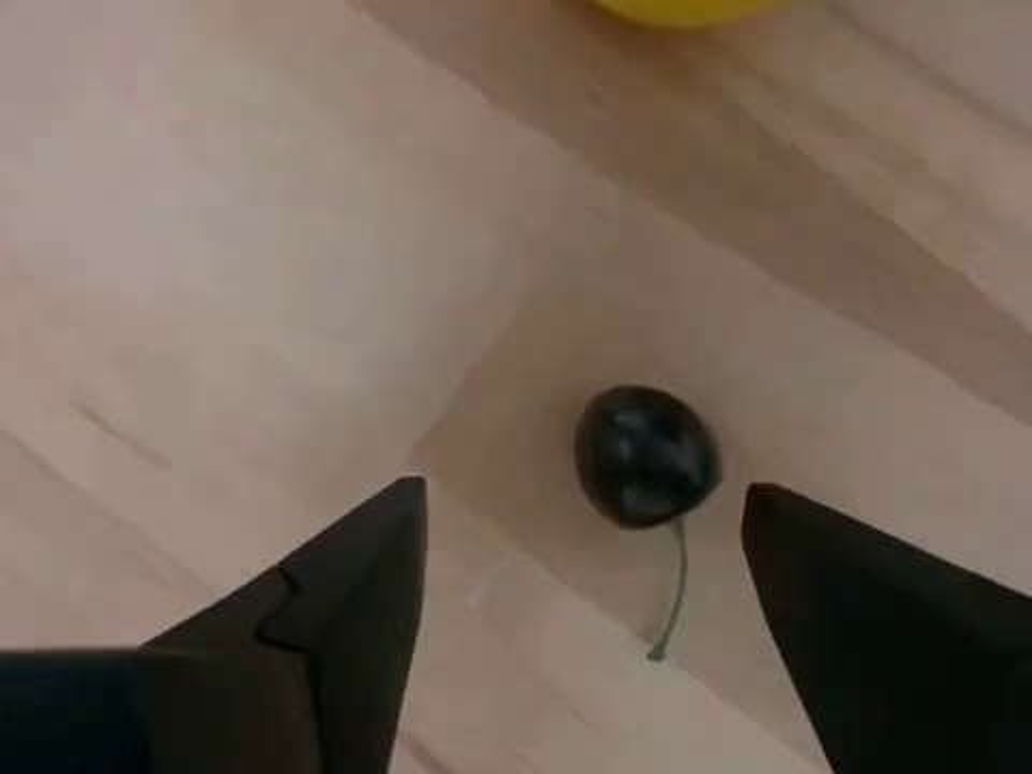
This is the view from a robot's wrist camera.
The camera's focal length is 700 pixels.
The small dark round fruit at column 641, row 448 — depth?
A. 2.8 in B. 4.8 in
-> B.
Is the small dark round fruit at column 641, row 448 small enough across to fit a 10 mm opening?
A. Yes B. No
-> B.
